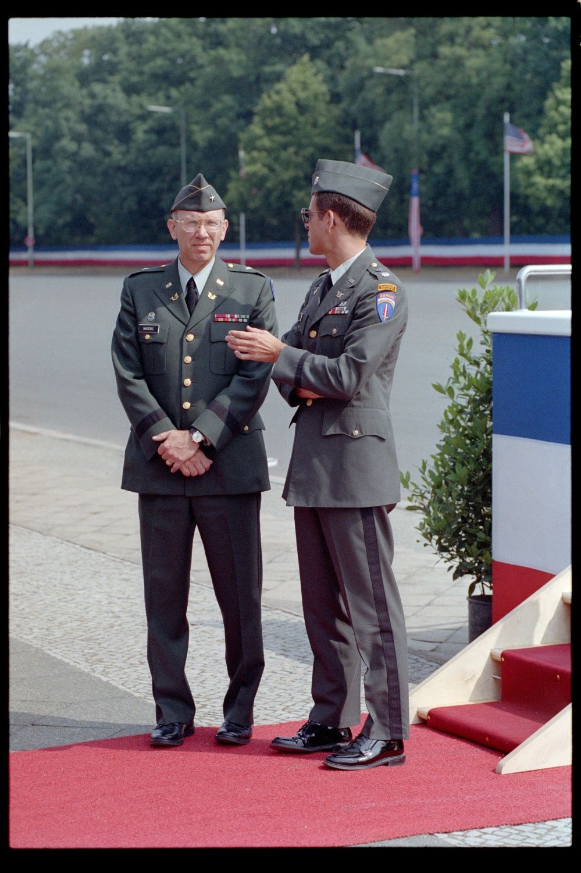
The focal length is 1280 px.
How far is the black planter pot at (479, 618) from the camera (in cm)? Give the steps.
Endpoints: (472, 595), (473, 641)
Real size ≈ 20.0 cm
Size in the image = √((473 − 472)² + (641 − 595)²) = 46 px
Depth = focal length × real size / size in the image = 1280 × 20.0 / 46 = 556.5 cm
